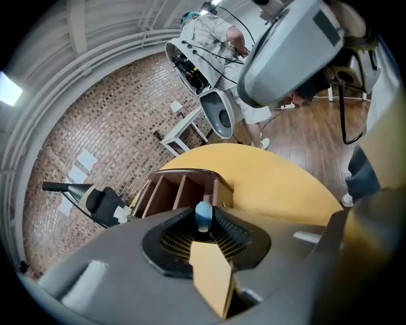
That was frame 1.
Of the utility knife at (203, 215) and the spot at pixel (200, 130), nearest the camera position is the utility knife at (203, 215).
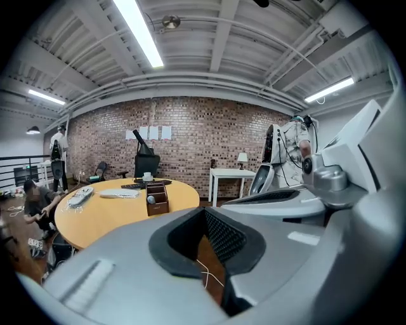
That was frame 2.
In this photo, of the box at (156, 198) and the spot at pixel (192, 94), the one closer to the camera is the box at (156, 198).
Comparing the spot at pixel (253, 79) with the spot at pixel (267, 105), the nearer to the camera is the spot at pixel (253, 79).
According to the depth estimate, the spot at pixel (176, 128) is 200.1 cm from the camera.
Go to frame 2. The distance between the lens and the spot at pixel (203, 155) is 207.8 cm.
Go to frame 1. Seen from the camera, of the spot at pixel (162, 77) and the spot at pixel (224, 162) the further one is the spot at pixel (162, 77).
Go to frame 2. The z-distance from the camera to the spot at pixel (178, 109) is 197.7 cm.
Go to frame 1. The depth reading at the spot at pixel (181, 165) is 43.5 cm.
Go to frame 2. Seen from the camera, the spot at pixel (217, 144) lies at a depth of 208.6 cm.
